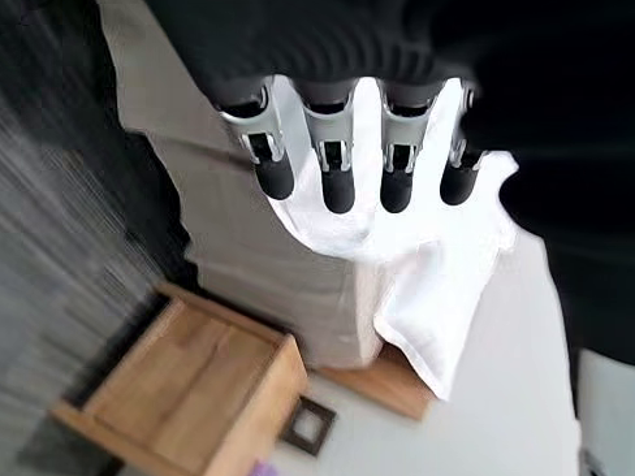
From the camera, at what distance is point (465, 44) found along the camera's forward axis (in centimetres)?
6.5

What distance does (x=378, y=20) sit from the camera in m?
0.07

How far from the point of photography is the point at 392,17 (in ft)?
0.22

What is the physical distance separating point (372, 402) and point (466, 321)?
14.20 inches

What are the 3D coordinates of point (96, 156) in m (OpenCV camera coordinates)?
(-0.405, -0.147, 0.830)

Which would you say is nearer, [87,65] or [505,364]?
[87,65]

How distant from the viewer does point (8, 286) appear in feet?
2.55

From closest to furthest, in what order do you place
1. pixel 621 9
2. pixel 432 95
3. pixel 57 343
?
pixel 621 9, pixel 432 95, pixel 57 343

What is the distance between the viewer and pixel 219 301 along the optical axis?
98.1 cm

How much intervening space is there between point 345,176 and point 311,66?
84 millimetres

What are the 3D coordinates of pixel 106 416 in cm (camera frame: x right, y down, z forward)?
(-42.7, 36.6, 85.3)

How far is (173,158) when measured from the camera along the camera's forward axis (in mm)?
608

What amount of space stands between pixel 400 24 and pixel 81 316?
101.3 cm

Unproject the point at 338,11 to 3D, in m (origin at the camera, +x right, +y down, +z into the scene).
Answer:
(0.004, -0.035, 0.067)

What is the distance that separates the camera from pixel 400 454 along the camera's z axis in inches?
40.28

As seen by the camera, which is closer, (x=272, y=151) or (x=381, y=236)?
(x=272, y=151)

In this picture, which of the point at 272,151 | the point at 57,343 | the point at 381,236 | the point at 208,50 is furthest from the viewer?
the point at 57,343

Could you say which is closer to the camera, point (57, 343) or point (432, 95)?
point (432, 95)

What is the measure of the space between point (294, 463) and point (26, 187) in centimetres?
84.5

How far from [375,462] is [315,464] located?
0.519 feet

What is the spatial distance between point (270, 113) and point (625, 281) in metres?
0.09

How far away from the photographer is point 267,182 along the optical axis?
0.534ft

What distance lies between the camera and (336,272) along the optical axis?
709 mm
